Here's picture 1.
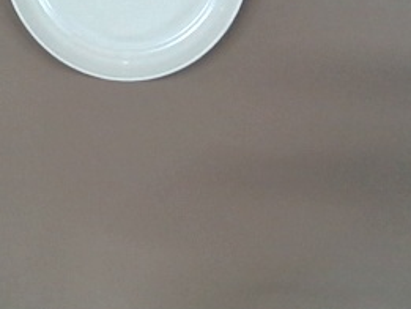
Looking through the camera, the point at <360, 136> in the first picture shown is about 572 millimetres away.
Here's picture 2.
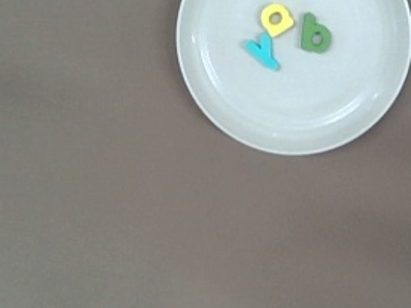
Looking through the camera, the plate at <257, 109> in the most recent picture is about 524 millimetres away.
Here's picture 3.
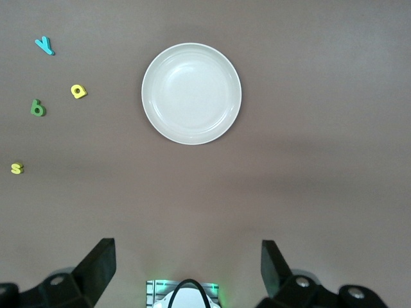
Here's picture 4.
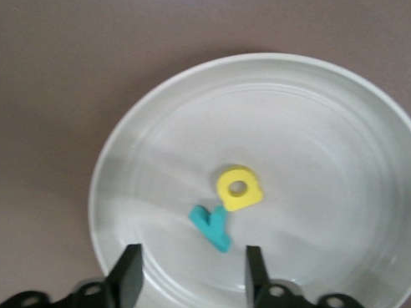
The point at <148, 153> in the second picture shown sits 561 millimetres from the camera.
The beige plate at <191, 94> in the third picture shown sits 512 millimetres from the camera.
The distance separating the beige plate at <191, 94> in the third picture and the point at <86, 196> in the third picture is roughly 345 millimetres.
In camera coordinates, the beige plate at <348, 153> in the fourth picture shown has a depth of 186 millimetres.
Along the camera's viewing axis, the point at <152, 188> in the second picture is 573 millimetres out.
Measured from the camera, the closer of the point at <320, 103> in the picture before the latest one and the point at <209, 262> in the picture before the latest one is the point at <320, 103> in the picture before the latest one.
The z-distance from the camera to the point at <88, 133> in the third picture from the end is 565 millimetres.
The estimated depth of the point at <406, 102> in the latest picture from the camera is 181 millimetres.
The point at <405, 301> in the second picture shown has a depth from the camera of 568 millimetres.
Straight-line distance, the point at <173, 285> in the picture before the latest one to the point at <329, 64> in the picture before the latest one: 657 millimetres.
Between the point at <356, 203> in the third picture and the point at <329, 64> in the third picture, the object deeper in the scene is the point at <356, 203> in the third picture.
